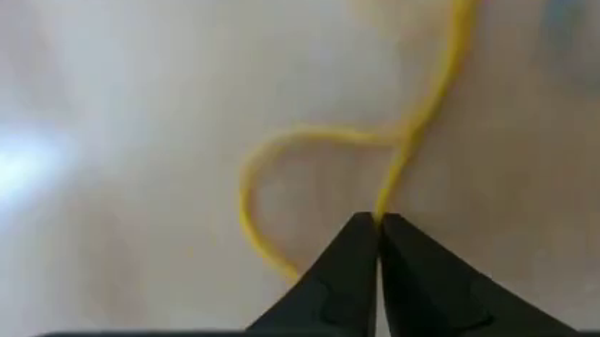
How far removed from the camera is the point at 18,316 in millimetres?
162

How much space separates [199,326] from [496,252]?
0.084 m

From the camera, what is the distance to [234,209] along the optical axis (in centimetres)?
12.4

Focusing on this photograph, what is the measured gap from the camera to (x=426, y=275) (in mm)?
73

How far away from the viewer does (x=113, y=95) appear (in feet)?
0.427

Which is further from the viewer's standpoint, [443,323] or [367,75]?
[367,75]

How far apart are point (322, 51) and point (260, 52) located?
16 mm

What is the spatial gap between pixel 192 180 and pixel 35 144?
0.054m

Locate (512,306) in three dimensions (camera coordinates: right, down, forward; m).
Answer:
(0.030, 0.019, 0.063)

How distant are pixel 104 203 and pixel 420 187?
0.090m

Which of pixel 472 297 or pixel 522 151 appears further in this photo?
pixel 522 151

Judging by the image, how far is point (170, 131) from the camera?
0.126 metres

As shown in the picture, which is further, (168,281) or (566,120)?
(168,281)

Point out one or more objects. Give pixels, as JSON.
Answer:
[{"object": "yellow rubber band", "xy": [447, 48]}]

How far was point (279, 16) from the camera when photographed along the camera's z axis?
109 mm

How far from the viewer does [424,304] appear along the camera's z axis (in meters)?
0.069

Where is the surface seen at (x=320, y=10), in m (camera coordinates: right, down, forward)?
(0.005, -0.036, 0.105)

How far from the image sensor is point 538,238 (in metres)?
0.099
